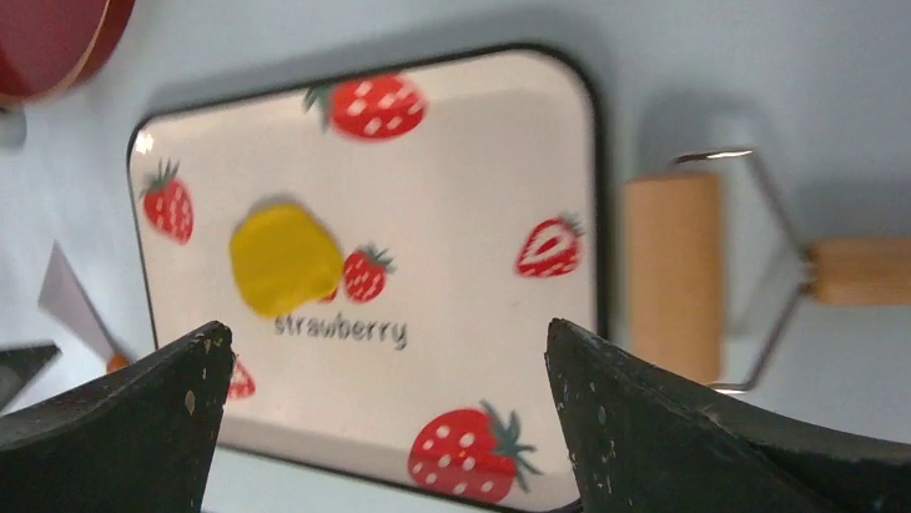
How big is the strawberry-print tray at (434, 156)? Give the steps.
Actual size: about 26.9 cm
Edge pixels: (361, 76), (375, 479)
Size in the image = sqrt((375 - 361)^2 + (479 - 76)^2) = 403 px
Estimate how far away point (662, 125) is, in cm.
25.6
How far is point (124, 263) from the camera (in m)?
0.475
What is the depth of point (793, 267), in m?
0.241
